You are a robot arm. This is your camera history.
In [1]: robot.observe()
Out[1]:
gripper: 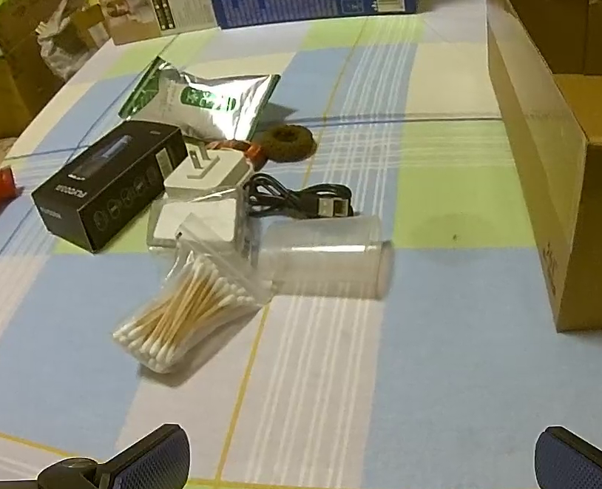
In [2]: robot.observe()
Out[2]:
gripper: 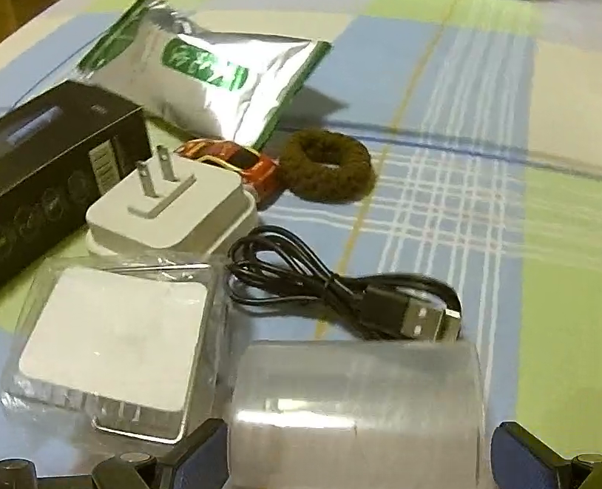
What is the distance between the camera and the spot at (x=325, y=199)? roughly 0.263 m
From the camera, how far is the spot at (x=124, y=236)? roughly 0.214 m
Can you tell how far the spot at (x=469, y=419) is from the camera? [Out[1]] roughly 0.265 m
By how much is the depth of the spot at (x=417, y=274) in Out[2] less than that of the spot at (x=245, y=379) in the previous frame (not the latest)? 0.109 m
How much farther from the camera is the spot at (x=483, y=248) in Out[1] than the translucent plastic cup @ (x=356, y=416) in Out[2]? 0.229 m
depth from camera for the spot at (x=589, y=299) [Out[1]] roughly 0.268 m
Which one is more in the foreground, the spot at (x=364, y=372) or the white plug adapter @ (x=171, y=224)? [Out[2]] the spot at (x=364, y=372)
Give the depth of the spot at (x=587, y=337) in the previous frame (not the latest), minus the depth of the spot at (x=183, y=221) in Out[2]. 0.066 m
